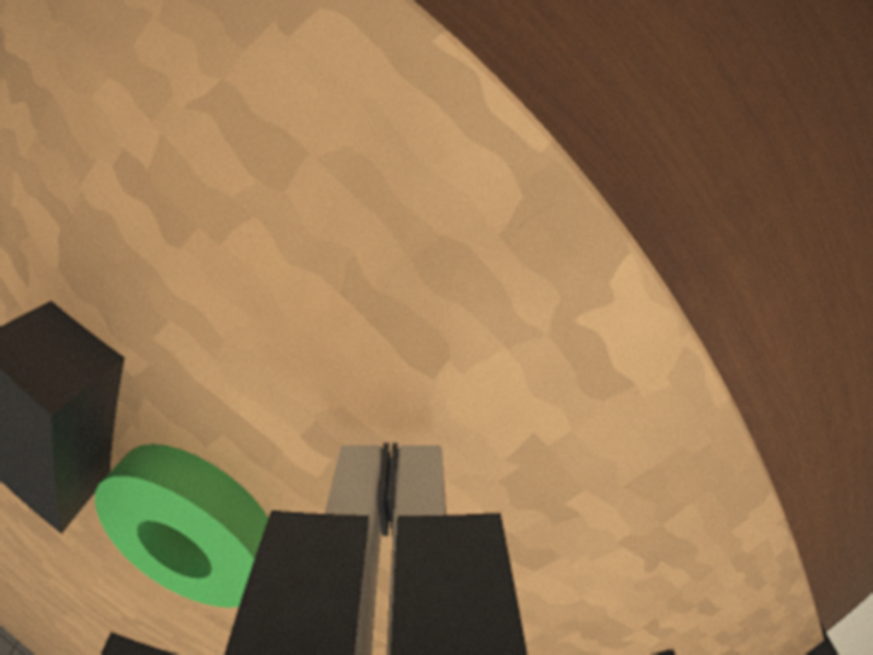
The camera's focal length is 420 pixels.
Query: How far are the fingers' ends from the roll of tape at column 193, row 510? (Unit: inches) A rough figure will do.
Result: 3
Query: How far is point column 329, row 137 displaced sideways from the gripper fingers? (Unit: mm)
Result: left: 13
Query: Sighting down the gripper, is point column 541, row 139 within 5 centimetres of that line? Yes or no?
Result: no
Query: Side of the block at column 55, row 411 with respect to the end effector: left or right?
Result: left
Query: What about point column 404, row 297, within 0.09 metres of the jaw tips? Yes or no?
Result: yes
